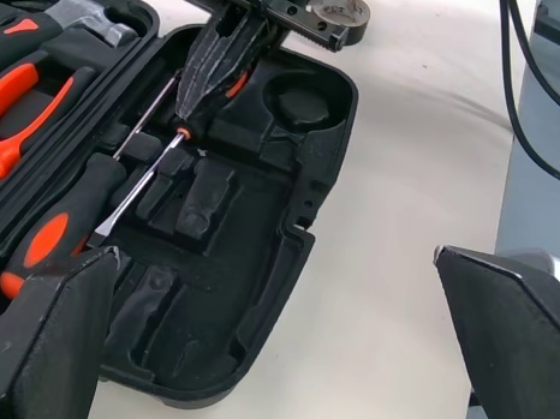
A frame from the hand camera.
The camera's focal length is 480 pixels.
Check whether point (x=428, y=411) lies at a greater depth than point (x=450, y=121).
Nope.
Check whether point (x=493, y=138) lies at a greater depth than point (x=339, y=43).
Yep.
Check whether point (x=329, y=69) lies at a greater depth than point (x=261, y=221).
Yep.
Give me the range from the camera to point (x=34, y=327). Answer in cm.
About 6.3 cm.
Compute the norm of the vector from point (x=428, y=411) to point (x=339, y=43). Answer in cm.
About 19.5 cm.
